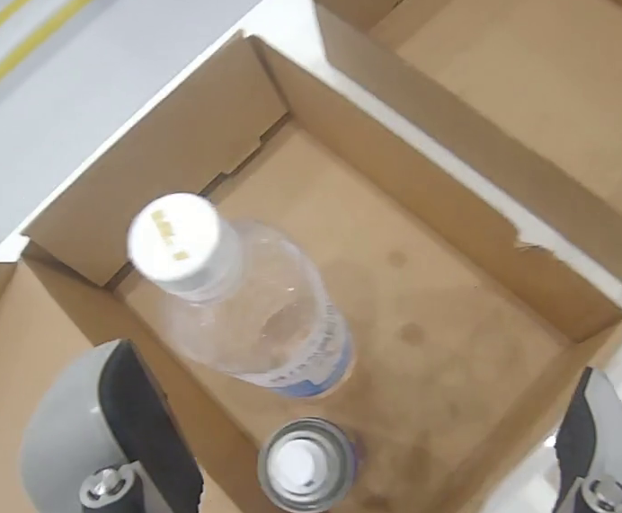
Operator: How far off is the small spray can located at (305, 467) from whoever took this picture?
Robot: 17.2 cm.
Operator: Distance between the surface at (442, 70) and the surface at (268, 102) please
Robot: 14.5 cm.
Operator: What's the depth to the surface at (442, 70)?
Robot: 37.4 cm.
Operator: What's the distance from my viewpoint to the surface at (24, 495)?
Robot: 27.7 cm.
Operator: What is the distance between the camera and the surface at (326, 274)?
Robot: 32.4 cm.
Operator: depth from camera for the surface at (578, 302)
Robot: 23.6 cm.
